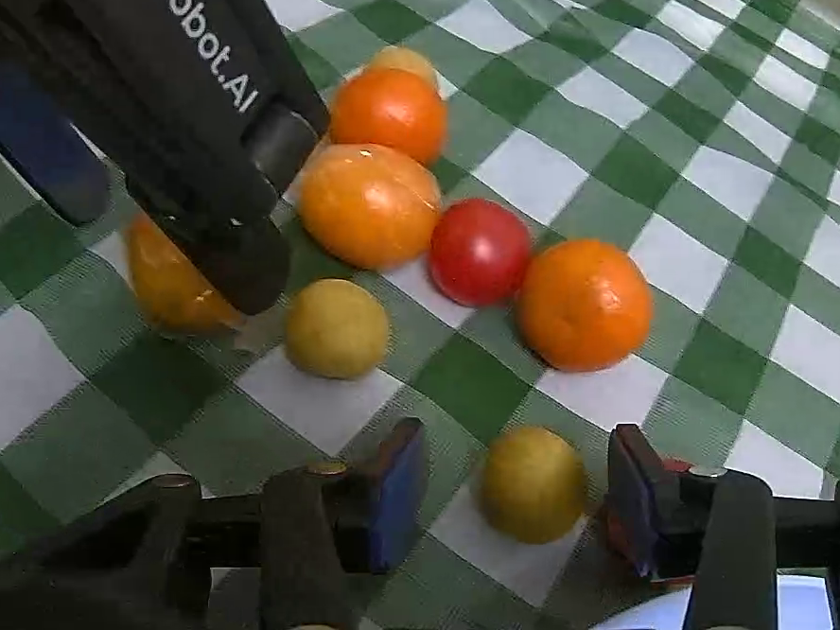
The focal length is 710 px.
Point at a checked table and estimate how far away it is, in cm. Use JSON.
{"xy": [811, 207], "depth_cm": 29.0}
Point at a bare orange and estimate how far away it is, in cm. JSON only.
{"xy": [582, 303], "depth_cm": 19.5}
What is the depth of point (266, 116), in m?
0.092
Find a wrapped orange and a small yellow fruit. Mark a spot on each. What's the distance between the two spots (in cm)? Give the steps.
Wrapped orange: pixel (168, 282), depth ≈ 15.4 cm
Small yellow fruit: pixel (532, 482), depth ≈ 15.9 cm
Difference across the image ≈ 9.7 cm
Depth difference = 15.9 − 15.4 = 0.5 cm
Straight-line distance = √(difference across the image² + depth difference²) = √(9.7² + 0.5²) = 9.7 cm
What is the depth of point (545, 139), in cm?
26.7
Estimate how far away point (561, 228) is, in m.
0.244
